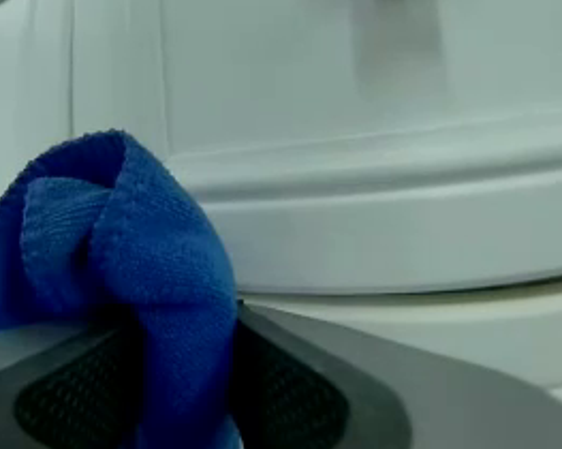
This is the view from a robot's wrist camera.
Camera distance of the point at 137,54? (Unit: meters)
approximately 0.11 meters

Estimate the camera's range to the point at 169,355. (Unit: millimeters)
approximately 91 millimeters

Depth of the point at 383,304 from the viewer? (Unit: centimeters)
approximately 11 centimeters

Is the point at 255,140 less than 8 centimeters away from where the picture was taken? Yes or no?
no

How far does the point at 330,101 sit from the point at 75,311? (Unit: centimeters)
approximately 10 centimeters

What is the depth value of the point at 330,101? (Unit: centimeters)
approximately 10 centimeters

